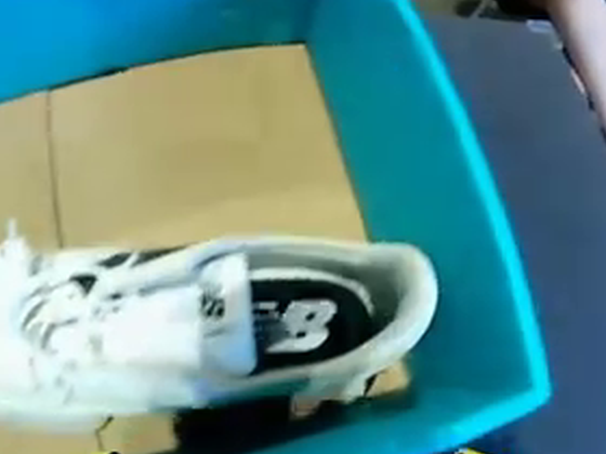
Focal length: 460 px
- Give me the depth of the shoe seen at 174,325.
- 18.2 cm
- Out of the spot at pixel 14,414 and the spot at pixel 265,221, which one is the farther away?
- the spot at pixel 265,221
- Which is the far one, the spot at pixel 174,435 or the spot at pixel 126,282?
- the spot at pixel 174,435
- For this image, determine the depth of the spot at pixel 206,316.
- 18.3 cm
- Camera-to-spot at pixel 349,119 range?
- 31.3 cm
- What depth does the camera see the spot at pixel 9,65 at?
- 26.8 cm
